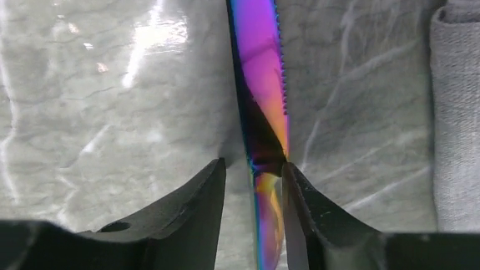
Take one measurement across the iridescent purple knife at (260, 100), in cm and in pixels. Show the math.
Real size: about 1.9 cm
Endpoints: (237, 103), (286, 97)
Apparent size = sqrt((286 - 237)^2 + (103 - 97)^2) = 49 px
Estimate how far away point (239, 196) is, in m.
0.17
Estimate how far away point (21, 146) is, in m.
0.14
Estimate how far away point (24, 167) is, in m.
0.15
